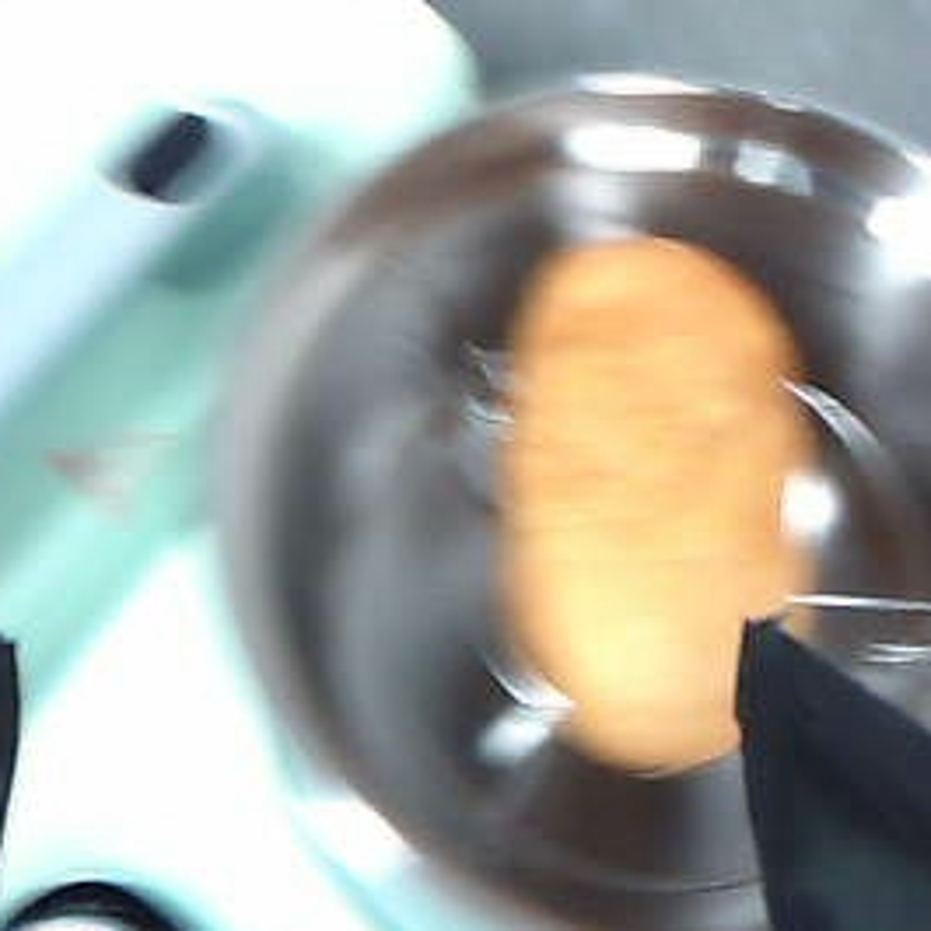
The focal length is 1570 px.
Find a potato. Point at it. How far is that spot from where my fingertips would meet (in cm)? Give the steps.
Where the fingertips would meet: at (387, 681), depth ≈ 12.3 cm
Potato: at (652, 449), depth ≈ 25.9 cm
Ahead = object depth - fingertip depth = 25.9 - 12.3 = 13.6 cm
Right of the fingertips ≈ 4.5 cm
Down from the fingertips ≈ -0.5 cm
Total distance = sqrt(ahead^2 + right^2 + down^2) = sqrt(13.6^2 + 4.5^2 + (-0.5)^2) = 14.3 cm
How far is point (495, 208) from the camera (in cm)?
28.7
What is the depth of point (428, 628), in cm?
28.2
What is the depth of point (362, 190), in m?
0.270
